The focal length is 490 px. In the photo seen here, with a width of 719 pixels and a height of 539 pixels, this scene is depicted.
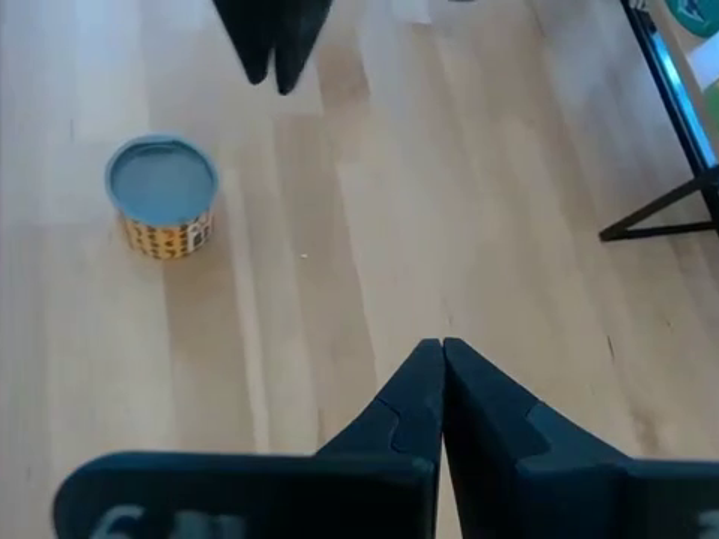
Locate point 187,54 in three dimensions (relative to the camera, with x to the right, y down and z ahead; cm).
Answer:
(-14.4, -18.1, 41.9)

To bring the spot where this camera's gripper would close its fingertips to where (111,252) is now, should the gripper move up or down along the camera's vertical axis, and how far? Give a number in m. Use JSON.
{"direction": "up", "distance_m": 0.032}

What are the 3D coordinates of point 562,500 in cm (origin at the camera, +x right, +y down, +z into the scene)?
(2.0, 2.2, 4.5)

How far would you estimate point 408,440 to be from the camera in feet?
0.200

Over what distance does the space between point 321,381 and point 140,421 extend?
4.73 inches

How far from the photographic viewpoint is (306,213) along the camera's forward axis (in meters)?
0.401

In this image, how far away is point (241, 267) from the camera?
37.0cm

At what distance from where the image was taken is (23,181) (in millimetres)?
345

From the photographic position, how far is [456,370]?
0.280 ft

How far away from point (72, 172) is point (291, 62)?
0.218 metres

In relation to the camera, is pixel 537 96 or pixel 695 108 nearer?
pixel 695 108

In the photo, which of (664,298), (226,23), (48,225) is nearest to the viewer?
(226,23)

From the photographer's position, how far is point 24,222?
1.105ft

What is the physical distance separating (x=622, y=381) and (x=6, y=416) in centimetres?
47.7

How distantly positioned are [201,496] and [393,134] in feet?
1.461

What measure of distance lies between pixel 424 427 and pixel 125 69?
1.392 feet

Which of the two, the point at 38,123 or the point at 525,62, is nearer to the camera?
the point at 38,123

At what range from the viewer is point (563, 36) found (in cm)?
59.0

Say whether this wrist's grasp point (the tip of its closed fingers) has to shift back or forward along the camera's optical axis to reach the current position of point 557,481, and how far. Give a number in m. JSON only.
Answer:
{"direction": "back", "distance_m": 0.062}

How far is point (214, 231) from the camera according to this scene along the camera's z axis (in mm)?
373

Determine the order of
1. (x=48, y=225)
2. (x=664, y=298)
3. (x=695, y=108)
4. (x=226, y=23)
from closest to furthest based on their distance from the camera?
(x=226, y=23), (x=48, y=225), (x=695, y=108), (x=664, y=298)

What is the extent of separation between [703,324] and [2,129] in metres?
0.656

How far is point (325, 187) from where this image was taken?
41.4 centimetres

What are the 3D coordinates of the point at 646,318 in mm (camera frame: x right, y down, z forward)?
(293, 50, 474)

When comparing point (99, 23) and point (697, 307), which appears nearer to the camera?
point (99, 23)

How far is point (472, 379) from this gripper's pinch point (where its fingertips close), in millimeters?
27

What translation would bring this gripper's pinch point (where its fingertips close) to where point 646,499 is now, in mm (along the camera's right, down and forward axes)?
(3, -3, -75)
